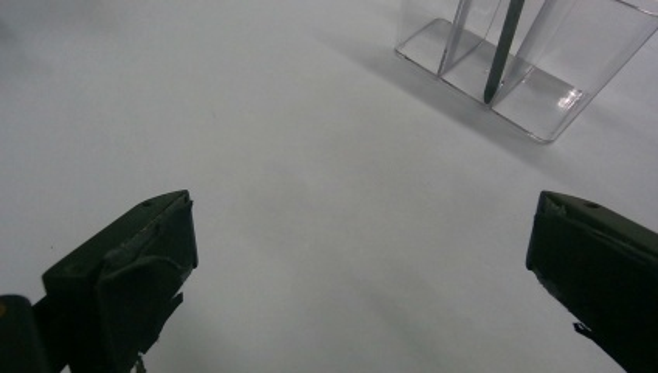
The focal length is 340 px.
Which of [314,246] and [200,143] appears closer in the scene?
[314,246]

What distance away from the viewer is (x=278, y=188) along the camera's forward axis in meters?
0.20

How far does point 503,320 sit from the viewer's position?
16.0 cm

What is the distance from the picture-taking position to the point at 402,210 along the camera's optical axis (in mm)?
191

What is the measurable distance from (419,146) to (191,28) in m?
0.21

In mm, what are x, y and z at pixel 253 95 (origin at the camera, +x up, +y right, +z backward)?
(64, -53, -239)

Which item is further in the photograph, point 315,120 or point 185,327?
point 315,120

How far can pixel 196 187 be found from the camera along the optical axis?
20.3 centimetres

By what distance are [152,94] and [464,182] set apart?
222mm

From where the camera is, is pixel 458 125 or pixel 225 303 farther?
pixel 458 125

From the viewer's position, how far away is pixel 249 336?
0.530ft

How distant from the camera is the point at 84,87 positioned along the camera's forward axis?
0.25m

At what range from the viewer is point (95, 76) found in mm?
255

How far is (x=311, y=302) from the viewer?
0.17 m

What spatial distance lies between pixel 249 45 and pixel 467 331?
0.806 feet

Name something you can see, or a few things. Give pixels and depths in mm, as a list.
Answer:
- holder (536,76): 232 mm
- pen (503,47): 185 mm

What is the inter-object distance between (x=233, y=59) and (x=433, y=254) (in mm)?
202

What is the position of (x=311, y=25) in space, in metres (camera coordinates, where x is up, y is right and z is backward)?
(0.131, -0.014, -0.276)
